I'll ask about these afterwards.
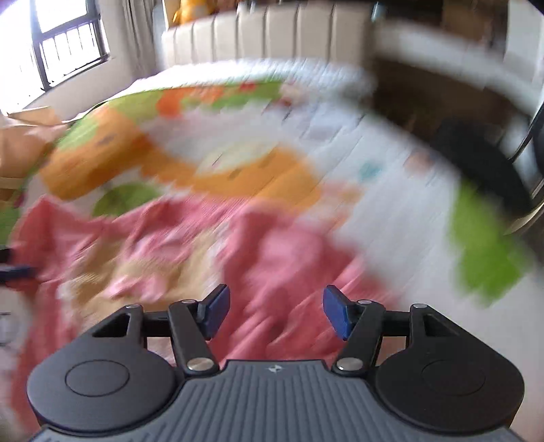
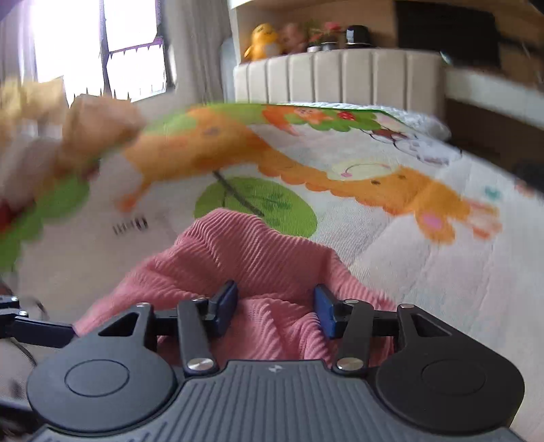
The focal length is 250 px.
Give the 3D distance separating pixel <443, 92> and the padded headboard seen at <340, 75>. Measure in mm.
553 mm
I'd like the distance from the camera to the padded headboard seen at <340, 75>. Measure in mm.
1145 mm
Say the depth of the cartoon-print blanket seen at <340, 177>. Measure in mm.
395 mm
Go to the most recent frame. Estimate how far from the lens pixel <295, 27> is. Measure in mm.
1474 mm
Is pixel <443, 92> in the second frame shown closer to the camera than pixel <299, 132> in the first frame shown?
no
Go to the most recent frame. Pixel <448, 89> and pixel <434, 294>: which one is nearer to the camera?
pixel <434, 294>
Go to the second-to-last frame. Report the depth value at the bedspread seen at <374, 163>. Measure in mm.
416 mm
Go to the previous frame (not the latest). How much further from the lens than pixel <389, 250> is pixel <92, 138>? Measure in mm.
127 mm
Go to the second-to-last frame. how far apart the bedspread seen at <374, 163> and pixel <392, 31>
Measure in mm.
952 mm
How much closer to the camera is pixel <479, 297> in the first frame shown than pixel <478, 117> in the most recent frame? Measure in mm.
754 mm
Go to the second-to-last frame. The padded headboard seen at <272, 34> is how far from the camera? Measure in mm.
1014 mm
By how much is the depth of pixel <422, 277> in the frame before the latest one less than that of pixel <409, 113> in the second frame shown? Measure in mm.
661 mm
